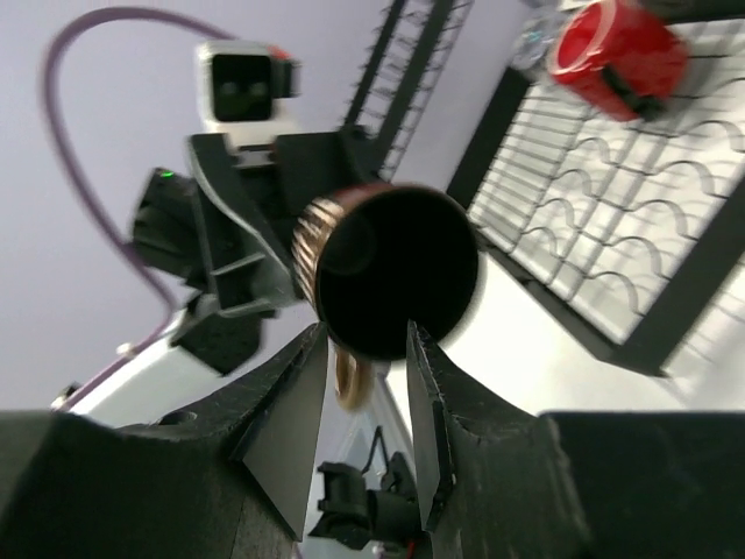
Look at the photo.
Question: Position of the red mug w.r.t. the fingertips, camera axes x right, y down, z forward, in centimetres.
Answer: (20.5, -20.6, 23.3)

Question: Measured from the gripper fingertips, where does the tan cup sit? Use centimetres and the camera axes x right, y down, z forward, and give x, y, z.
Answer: (0.8, -2.9, 6.2)

